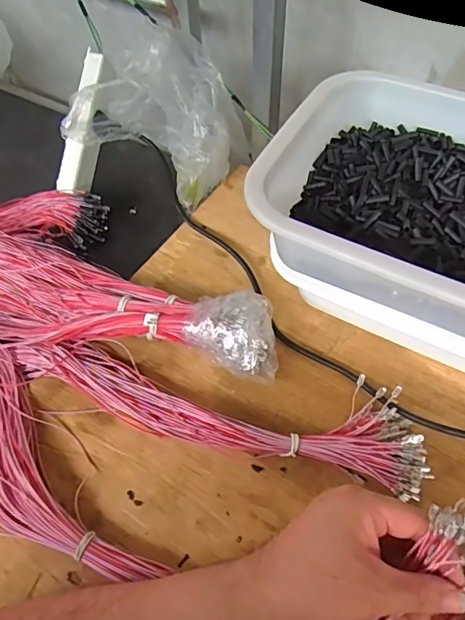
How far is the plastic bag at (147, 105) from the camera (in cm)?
57.8
